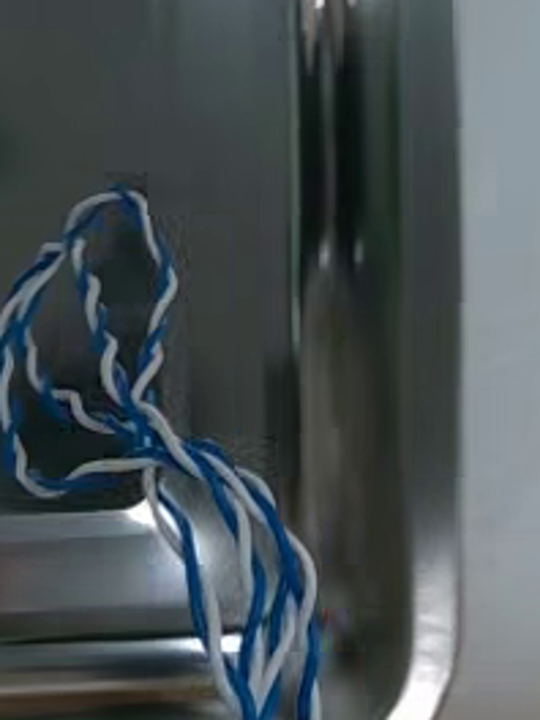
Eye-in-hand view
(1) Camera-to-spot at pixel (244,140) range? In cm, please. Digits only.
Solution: 23.1
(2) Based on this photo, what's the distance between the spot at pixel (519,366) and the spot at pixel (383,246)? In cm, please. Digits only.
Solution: 5.2
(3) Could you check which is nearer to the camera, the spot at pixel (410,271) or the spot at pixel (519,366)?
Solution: spot at pixel (410,271)
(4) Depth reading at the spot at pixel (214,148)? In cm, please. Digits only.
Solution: 23.0
